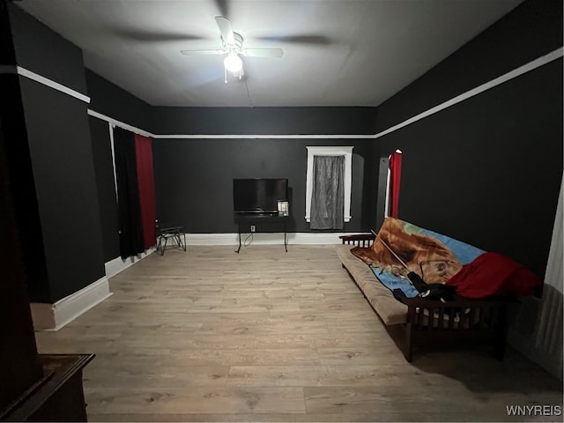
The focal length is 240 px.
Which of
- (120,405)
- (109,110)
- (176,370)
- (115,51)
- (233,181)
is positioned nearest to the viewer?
(120,405)

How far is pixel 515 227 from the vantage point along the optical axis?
74.8 inches

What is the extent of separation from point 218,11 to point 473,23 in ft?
7.18

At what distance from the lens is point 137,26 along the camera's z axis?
7.00 ft

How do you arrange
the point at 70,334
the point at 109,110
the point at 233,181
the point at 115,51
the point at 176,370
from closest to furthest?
the point at 176,370
the point at 70,334
the point at 115,51
the point at 109,110
the point at 233,181

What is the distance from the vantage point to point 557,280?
1.58m

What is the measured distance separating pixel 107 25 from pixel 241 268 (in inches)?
122

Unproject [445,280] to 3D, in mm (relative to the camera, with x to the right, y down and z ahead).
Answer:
(1474, 624, 2139)

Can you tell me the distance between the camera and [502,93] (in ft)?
6.54

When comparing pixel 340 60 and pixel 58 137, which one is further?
pixel 340 60

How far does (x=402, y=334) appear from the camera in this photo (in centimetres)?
210

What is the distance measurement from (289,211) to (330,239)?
40.7 inches

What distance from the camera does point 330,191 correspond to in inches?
187

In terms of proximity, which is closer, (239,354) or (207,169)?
(239,354)

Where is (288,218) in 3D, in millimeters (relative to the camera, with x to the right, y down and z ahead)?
(134, 152, 4820)

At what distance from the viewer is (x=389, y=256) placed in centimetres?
292

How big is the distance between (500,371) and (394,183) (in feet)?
8.99

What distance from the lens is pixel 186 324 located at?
7.41 ft

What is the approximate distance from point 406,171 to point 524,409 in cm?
268

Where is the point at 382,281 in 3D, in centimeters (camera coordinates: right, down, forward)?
(101, 70, 238)

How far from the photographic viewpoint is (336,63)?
280 cm

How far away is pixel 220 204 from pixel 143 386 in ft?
11.5

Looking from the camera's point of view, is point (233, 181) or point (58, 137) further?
point (233, 181)
